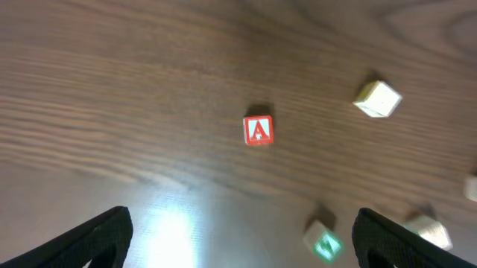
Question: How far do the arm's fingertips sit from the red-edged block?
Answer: Something like 17.6 cm.

